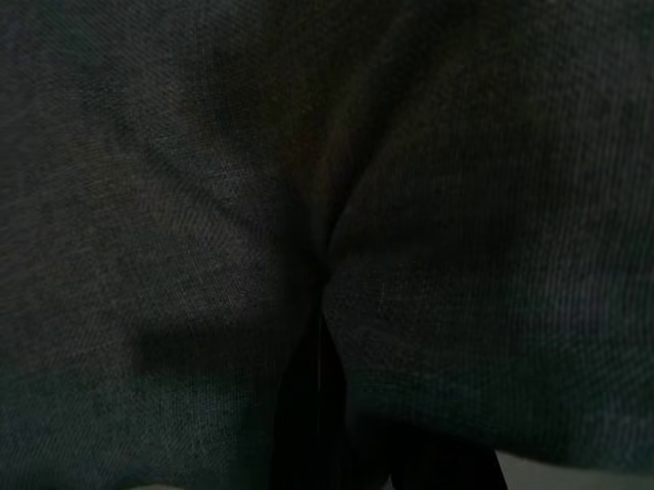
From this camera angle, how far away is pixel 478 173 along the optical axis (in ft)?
0.182

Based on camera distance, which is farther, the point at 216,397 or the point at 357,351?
the point at 216,397

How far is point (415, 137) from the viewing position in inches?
2.29

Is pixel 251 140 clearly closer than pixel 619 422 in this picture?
No

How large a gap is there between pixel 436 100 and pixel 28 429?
107mm

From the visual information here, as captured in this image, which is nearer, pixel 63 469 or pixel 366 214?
pixel 366 214

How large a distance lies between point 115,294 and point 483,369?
0.073m

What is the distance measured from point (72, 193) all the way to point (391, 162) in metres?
0.067

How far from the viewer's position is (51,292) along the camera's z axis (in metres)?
0.088

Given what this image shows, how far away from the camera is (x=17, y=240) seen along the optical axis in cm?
8.7

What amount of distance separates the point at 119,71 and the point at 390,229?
0.060 meters

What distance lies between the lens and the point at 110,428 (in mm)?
90

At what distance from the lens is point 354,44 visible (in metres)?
0.064

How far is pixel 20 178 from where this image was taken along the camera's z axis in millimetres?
85

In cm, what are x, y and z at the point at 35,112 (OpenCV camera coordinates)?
(-5.9, -2.6, 8.3)

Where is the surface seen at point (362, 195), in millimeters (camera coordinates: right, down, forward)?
(6, -7, 65)

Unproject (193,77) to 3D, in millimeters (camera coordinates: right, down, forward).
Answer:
(-24, -30, 75)

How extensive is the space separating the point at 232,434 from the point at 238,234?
4.3 cm

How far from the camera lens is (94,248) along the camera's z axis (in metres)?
0.086

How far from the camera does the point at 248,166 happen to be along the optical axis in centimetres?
8.1

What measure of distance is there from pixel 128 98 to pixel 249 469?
0.264 ft
